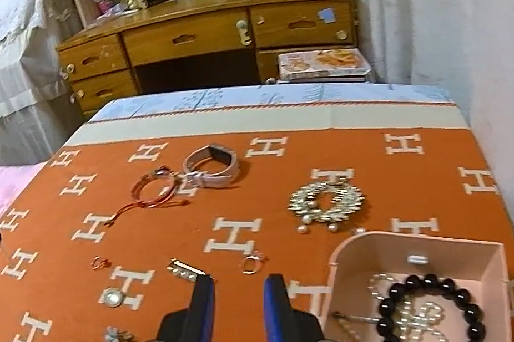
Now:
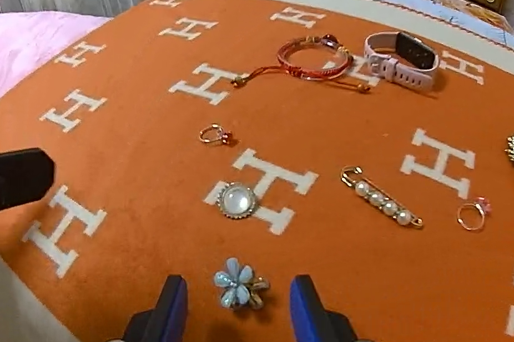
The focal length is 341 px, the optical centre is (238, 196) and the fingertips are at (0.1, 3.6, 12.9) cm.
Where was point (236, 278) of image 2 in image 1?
[114, 335]
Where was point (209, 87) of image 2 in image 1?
[94, 231]
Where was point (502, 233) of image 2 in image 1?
[276, 267]
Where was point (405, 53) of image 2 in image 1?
[218, 157]
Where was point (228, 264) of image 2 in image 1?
[110, 330]
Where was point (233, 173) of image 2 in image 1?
[110, 283]
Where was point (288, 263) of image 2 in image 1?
[142, 322]
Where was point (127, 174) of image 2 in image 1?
[58, 297]
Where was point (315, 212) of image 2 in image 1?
[154, 292]
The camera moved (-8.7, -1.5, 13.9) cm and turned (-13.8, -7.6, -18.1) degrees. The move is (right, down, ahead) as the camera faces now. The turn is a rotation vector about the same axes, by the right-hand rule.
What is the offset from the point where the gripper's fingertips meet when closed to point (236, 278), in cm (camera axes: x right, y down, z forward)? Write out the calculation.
Match in image 1: (114, 335)
Lens distortion: too large to triangulate
Depth by eye: about 13.9 cm
Right of the camera = (x - centre x) * depth / focal length = (236 - 238) * 13.9 / 341 = -0.1 cm
Down from the camera = (y - centre y) * depth / focal length = (278 - 196) * 13.9 / 341 = 3.3 cm
From the fingertips = (right, down, depth) - fingertips = (-0.1, 3.3, 13.9) - (0.1, 3.6, 12.9) = (-0.2, -0.3, 1.0) cm
If I closed now, would that point be between the fingertips? maybe
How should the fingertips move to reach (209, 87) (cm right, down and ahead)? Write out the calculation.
Match in image 1: (94, 231)
Lens distortion: too large to triangulate
Depth by eye: about 24.3 cm
Right of the camera: about -2.1 cm
Down from the camera: about -8.1 cm
From the fingertips = (right, down, depth) - fingertips = (-2.1, -8.1, 24.3) - (0.1, 3.6, 12.9) = (-2.2, -11.7, 11.4) cm
If I closed now, would that point be between the fingertips? no
